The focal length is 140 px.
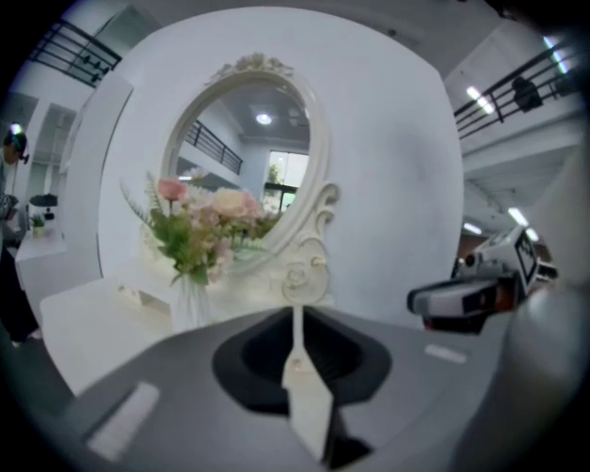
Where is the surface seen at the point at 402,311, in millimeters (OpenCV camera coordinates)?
(356, 251, 370)

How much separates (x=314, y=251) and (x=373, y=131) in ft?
1.27

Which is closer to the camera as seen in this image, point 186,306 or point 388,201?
point 186,306

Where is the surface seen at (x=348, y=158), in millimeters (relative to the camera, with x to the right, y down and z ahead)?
(144, -210, 342)

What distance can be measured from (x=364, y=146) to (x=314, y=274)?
0.38 meters

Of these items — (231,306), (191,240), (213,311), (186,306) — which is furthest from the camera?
(231,306)

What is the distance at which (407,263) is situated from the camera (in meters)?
0.36

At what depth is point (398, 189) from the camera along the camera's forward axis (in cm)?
34.1

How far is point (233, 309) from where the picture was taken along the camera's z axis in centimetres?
29.2

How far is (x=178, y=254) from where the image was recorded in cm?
14.2

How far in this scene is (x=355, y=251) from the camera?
364 mm

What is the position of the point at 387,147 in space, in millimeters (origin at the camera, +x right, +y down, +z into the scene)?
(268, -260, 331)

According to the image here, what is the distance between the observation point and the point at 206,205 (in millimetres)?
142

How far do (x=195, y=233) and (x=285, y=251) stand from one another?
0.703 feet

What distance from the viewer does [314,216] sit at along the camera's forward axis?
320 millimetres

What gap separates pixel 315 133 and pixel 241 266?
1.201 feet

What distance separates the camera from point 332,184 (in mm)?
297

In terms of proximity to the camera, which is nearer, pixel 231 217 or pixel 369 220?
pixel 231 217

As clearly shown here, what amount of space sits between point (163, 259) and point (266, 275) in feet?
1.22

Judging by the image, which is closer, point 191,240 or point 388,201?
point 191,240

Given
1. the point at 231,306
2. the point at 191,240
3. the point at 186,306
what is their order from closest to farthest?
1. the point at 191,240
2. the point at 186,306
3. the point at 231,306

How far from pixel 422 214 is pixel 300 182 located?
1.253 feet

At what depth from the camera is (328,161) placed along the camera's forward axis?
34.5 centimetres
